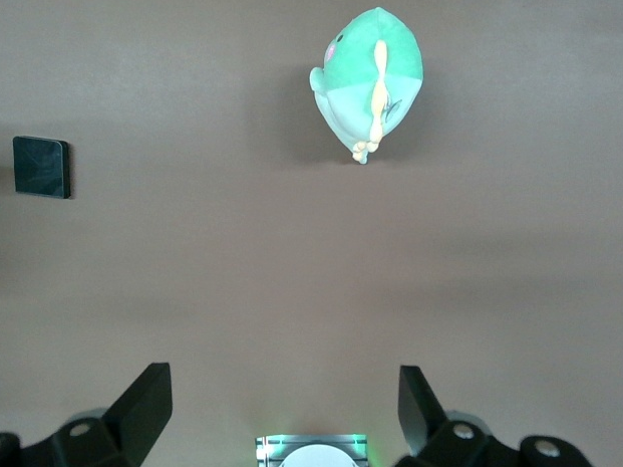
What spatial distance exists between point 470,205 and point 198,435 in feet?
1.970

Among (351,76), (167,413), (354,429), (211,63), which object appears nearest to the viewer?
(167,413)

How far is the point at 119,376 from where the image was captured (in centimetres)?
65.8

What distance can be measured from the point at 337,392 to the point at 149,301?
345 mm

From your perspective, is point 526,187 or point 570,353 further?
point 570,353

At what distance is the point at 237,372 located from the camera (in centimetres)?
65.1

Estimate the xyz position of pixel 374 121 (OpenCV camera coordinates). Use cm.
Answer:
(6.4, -11.3, 38.9)

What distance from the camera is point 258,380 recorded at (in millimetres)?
654

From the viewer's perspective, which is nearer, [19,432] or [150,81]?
[150,81]

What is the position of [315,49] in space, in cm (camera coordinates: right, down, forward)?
(0.6, -25.4, 53.6)

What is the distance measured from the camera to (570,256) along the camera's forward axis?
593mm

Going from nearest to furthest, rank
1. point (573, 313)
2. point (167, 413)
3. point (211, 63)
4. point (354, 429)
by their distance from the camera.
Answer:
point (167, 413), point (211, 63), point (573, 313), point (354, 429)

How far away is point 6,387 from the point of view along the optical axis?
66.6 centimetres

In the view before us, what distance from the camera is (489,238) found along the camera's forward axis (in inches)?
23.23

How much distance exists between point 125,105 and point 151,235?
0.633 feet

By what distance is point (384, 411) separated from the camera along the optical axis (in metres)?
0.662

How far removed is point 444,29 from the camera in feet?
1.724

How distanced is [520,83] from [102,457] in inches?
24.47

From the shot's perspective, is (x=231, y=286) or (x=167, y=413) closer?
(x=167, y=413)

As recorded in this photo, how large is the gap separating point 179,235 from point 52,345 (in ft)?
0.980

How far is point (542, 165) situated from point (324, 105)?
1.106 ft

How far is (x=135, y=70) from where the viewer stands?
0.548 meters

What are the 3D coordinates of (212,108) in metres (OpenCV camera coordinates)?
(-0.142, -0.179, 0.557)
